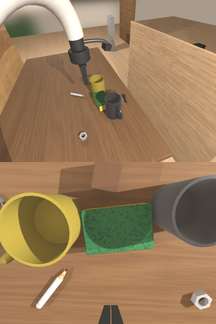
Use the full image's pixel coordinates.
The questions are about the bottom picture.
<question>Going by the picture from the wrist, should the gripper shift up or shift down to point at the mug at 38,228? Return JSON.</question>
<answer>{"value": "up"}</answer>
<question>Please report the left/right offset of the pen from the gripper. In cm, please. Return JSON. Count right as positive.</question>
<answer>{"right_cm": -9.6}</answer>
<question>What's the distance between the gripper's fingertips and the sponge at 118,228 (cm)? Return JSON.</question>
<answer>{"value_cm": 10.8}</answer>
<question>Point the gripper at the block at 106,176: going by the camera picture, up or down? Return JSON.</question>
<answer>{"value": "up"}</answer>
